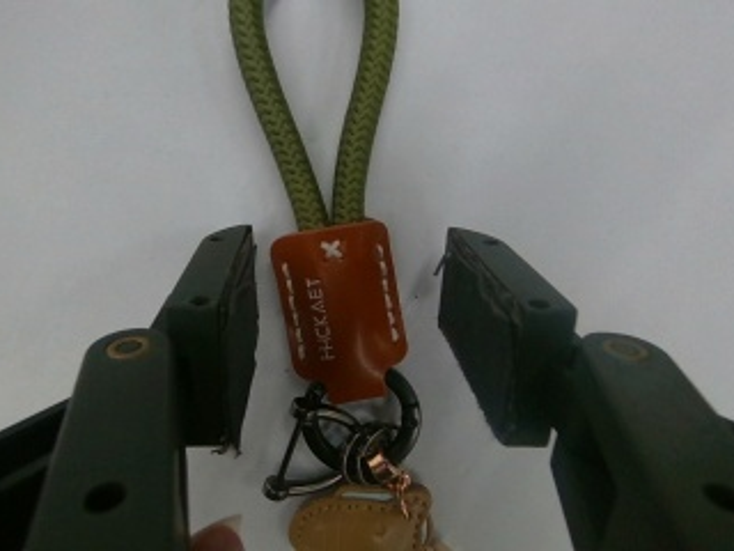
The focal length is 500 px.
- Which of these is closer to the viewer: the spot at (505, 384) or the dark clasp at (354, 428)?
= spot at (505, 384)
- Depth reading at the spot at (386, 501) in centimetres? Number only.
= 12.1
- Based on this photo, what's the distance between the spot at (386, 154) and the dark clasp at (354, 428) in centimetres? Number only.
= 6.4
- What's the depth to the spot at (386, 154) in centimetres? Number only.
= 11.6
